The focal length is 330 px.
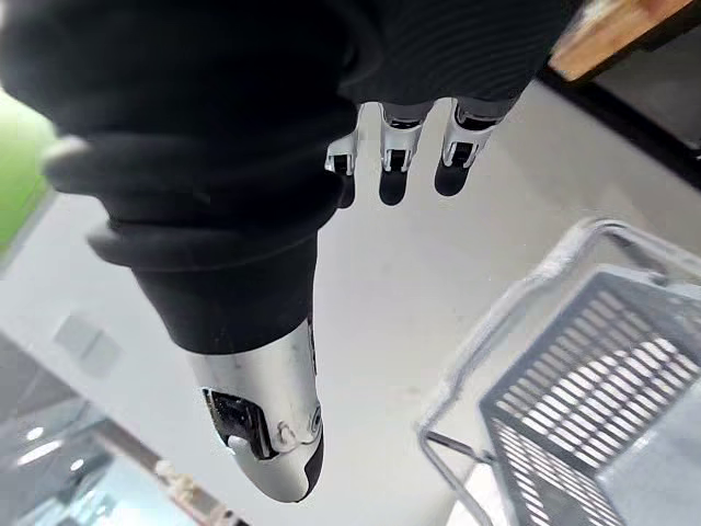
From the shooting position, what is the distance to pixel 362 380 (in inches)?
29.79

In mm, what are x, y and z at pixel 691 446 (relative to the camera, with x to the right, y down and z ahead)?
(404, 198, 367)

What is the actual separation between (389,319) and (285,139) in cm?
73.8

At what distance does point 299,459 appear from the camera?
0.096m

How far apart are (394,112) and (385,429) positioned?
0.738 meters

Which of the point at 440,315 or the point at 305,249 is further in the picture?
the point at 440,315

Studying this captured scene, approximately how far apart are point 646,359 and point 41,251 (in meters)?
1.179

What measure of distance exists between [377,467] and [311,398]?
29.72 inches

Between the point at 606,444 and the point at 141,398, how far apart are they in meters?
0.885

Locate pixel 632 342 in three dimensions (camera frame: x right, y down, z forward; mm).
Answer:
(393, 91, 442)

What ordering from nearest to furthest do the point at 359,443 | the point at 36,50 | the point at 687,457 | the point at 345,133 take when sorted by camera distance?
the point at 36,50
the point at 345,133
the point at 687,457
the point at 359,443

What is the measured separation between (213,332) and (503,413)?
0.546 m

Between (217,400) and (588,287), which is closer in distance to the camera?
(217,400)

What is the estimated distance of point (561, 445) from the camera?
480mm

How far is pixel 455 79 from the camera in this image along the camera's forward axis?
77mm

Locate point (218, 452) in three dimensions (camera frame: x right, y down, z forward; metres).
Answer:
(-0.279, 0.402, 0.747)

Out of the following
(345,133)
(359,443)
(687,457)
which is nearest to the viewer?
(345,133)

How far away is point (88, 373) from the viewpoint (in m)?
0.760

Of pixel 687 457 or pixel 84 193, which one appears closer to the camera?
pixel 84 193

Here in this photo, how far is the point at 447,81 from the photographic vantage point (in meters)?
0.077

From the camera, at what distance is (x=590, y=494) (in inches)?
17.13

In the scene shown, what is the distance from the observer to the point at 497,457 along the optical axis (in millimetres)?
431

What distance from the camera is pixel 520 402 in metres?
0.495
